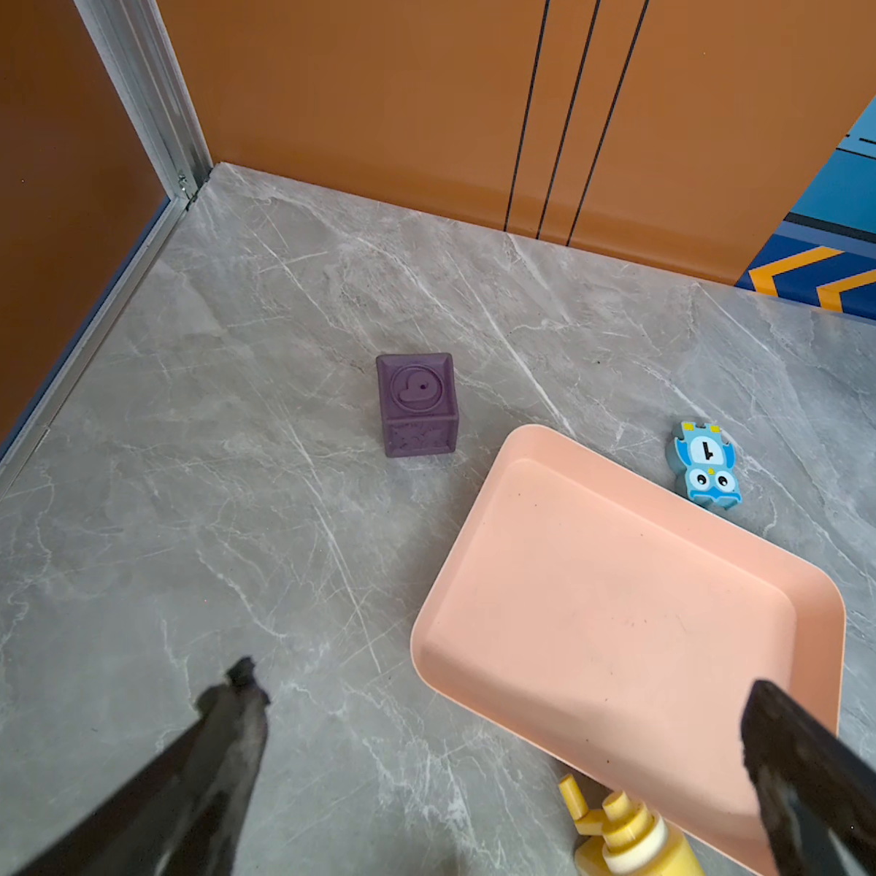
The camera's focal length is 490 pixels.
Choose true or false: the dark purple cube at (415, 378) is to the right of the small blue cartoon toy at (701, 458).
A: false
B: true
A: false
If this camera image were flipped horizontally twice, which side of the small blue cartoon toy at (701, 458) would the dark purple cube at (415, 378) be on: left or right?
A: left
B: right
A: left
